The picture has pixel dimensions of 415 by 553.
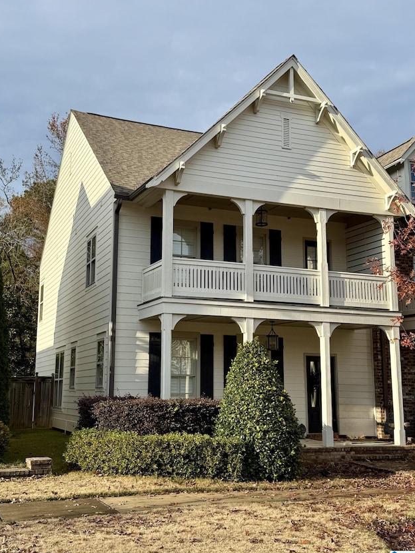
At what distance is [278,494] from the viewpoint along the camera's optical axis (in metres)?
9.74

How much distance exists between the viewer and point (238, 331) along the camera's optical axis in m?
16.8

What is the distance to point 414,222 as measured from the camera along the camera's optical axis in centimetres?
1191

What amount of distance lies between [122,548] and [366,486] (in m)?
5.96

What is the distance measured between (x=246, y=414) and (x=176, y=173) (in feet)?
20.4

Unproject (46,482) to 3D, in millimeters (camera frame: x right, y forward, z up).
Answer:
(-2755, 10282, -3538)

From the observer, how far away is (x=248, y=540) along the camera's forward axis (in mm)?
6789

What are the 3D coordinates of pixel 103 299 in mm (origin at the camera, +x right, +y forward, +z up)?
(-2845, 16415, -629)

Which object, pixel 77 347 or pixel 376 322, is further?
pixel 77 347

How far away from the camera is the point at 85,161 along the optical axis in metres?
19.6

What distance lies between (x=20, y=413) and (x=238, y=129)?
12664mm

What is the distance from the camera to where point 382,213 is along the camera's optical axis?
55.9 feet

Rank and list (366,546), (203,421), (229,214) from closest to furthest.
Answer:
(366,546), (203,421), (229,214)

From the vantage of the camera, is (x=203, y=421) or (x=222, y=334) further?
(x=222, y=334)

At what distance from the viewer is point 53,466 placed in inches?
479

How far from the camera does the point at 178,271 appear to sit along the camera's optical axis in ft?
47.5

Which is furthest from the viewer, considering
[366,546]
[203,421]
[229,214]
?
[229,214]

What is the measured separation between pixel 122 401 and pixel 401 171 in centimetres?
1185

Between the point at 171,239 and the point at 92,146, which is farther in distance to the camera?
the point at 92,146

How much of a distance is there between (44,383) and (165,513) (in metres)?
14.9

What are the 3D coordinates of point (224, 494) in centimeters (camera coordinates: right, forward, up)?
(27, 958, -349)

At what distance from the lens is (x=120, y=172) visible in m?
16.8

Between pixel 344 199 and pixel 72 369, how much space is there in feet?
33.5
